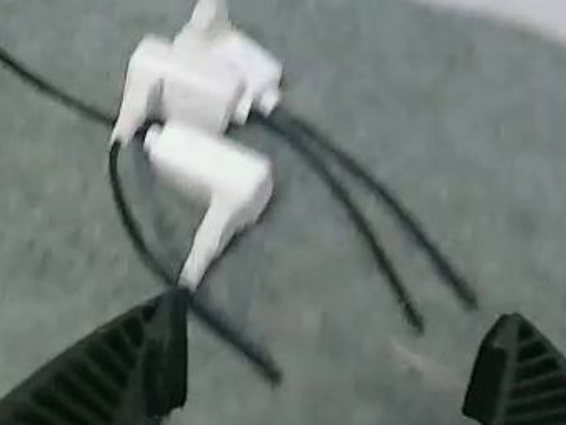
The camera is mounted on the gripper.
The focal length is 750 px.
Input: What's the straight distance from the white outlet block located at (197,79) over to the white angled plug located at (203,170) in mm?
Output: 54 mm
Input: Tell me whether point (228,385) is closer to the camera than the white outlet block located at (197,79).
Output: Yes
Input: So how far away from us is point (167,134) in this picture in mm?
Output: 307 mm
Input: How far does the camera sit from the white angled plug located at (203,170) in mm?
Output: 298 mm
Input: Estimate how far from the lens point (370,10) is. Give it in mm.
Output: 401 mm
